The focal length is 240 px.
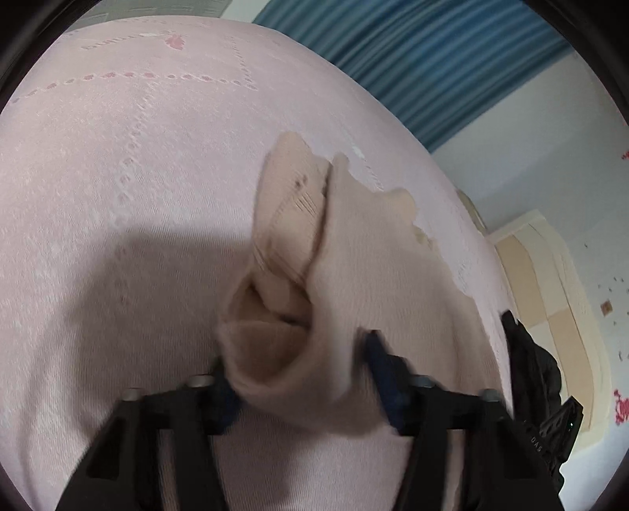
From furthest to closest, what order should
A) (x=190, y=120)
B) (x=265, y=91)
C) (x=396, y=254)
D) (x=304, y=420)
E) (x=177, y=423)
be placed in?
(x=265, y=91) > (x=396, y=254) > (x=190, y=120) > (x=304, y=420) > (x=177, y=423)

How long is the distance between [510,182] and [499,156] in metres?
0.295

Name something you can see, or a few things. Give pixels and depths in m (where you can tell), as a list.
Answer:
- dark black garment [530, 373]
- blue pleated curtain [425, 66]
- pale pink bedspread [130, 188]: 0.107 m
- beige ribbed knit garment [377, 275]: 0.184 m

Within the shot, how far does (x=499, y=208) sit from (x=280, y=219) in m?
2.401

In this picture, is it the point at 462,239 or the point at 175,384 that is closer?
the point at 175,384

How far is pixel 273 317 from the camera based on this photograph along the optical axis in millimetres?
123

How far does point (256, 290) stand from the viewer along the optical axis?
127 mm

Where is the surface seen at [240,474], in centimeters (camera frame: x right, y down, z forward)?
(-3.2, 9.3, 8.0)

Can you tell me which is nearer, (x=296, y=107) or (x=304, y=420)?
(x=304, y=420)

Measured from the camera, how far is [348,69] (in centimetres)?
134.1

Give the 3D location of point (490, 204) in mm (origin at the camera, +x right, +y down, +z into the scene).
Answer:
(1732, -663, 1803)

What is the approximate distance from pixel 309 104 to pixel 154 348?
1.358 feet

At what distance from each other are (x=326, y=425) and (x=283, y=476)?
0.037m

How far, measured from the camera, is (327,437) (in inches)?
4.54

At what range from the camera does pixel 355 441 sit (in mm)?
123

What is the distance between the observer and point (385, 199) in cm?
27.8

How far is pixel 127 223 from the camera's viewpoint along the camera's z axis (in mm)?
100

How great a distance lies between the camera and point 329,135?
31.6cm
